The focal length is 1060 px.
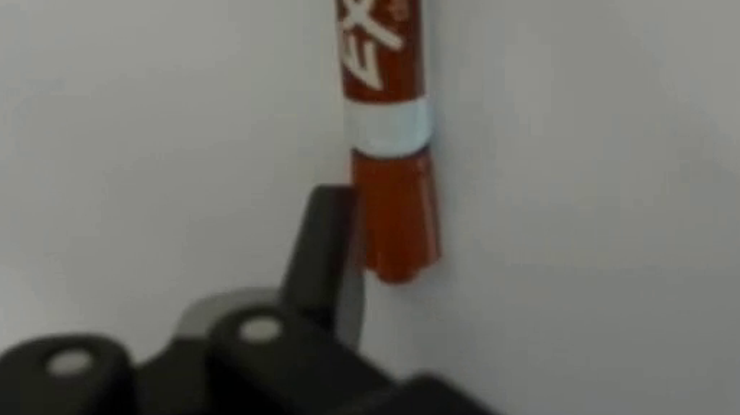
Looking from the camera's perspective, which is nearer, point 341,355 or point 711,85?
point 341,355

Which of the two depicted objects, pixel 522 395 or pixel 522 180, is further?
pixel 522 395

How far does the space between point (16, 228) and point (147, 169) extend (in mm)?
29

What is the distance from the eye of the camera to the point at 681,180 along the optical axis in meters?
0.223

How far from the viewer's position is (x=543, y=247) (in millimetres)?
227

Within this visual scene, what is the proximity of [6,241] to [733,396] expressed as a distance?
0.539 ft

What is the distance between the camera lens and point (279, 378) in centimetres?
10.9

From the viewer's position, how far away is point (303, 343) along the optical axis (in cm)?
11.5

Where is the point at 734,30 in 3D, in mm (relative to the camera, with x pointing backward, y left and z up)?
(-209, -75, 36)

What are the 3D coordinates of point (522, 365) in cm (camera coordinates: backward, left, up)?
(-23.9, -3.4, -3.5)

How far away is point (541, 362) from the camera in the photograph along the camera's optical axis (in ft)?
0.786

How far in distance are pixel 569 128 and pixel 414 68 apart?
40 millimetres

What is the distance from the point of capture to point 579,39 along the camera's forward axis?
20.8 centimetres

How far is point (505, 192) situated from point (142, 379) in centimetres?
11.8

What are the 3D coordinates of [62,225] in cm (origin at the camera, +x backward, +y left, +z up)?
(-21.7, 6.1, -0.3)

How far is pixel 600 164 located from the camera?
0.220 metres

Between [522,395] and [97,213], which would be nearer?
[97,213]

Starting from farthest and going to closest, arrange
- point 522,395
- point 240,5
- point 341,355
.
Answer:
point 522,395
point 240,5
point 341,355

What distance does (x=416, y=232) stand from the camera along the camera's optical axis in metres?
0.213

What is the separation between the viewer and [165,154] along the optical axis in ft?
0.697

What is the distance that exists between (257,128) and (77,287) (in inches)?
1.98

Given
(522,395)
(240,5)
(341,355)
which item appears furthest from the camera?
(522,395)
